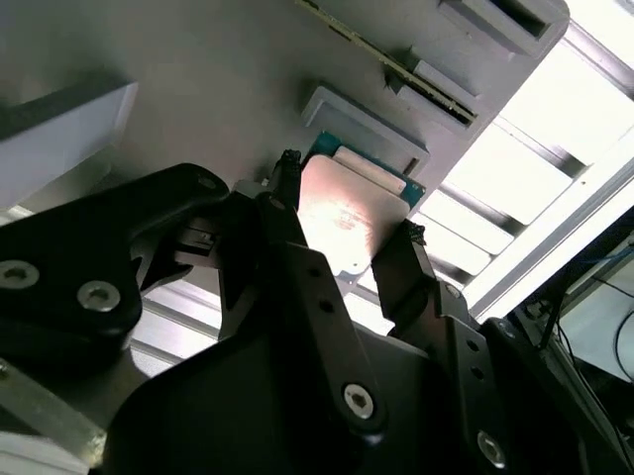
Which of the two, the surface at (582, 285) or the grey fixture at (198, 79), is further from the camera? the surface at (582, 285)
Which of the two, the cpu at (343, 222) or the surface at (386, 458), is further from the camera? the cpu at (343, 222)
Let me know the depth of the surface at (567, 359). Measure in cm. 103.7cm
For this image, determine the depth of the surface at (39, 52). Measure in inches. 6.5in
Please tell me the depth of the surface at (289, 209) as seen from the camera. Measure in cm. 10.9cm
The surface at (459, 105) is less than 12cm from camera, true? no
